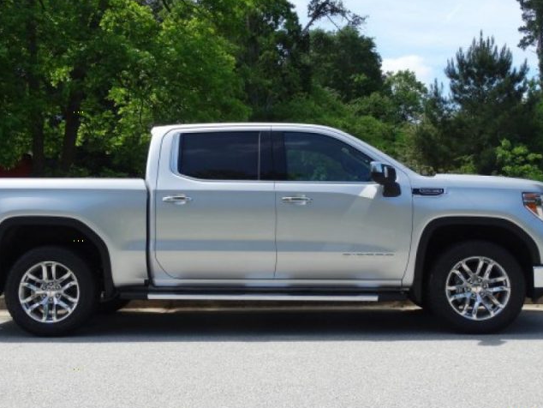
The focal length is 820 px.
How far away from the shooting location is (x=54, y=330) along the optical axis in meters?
7.92

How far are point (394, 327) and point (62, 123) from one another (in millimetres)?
14542

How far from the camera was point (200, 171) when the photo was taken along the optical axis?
317 inches

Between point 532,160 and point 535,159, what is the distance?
19.7 inches

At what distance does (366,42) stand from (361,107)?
10.4 meters

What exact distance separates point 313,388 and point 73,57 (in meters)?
12.5

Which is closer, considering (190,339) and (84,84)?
(190,339)

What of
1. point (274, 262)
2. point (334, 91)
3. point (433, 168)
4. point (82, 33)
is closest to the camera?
point (274, 262)

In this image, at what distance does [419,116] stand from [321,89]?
28.6 feet

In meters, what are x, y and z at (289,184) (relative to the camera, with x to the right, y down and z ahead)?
(0.18, -0.19, 7.90)

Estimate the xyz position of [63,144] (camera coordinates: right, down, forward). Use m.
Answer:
(-5.06, -1.45, 19.85)

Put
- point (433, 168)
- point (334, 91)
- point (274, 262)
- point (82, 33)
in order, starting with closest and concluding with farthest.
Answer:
point (274, 262) < point (82, 33) < point (433, 168) < point (334, 91)

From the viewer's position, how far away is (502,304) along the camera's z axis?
7900mm

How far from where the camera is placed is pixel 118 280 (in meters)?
7.89

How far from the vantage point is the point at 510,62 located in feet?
125

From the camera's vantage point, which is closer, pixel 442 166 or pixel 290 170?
pixel 290 170

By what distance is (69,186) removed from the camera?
7.86 meters

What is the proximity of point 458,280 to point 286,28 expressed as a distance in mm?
30016

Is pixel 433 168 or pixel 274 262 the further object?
pixel 433 168

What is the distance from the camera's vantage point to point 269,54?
35.2 meters

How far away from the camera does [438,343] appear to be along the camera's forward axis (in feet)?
25.0

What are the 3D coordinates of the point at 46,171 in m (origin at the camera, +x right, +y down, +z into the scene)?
(-5.38, -0.77, 19.50)

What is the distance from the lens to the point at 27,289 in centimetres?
791
